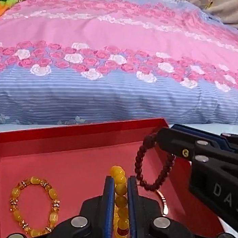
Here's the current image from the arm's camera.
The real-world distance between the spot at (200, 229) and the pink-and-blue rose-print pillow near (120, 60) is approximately 340 mm.
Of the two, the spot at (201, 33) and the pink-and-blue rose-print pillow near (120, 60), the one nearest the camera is the pink-and-blue rose-print pillow near (120, 60).
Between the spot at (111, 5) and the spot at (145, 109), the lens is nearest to the spot at (145, 109).
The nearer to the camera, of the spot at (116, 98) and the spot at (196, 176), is the spot at (196, 176).
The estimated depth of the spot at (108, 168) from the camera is 274 mm.
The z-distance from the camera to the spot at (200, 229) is 216 mm.
